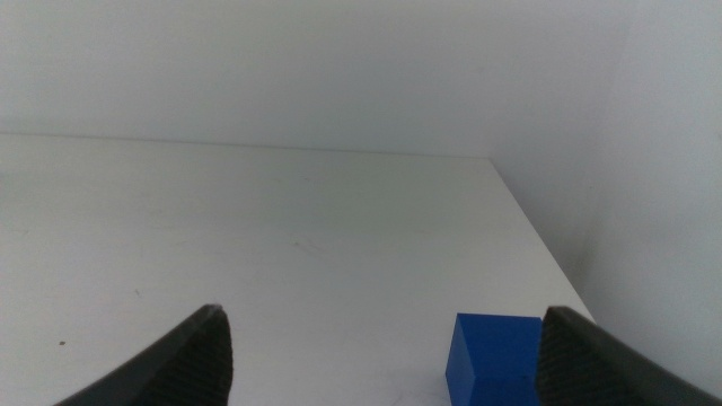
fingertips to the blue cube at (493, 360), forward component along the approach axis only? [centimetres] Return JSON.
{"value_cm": 12.1}

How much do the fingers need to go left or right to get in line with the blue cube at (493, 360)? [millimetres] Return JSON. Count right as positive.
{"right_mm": 61}

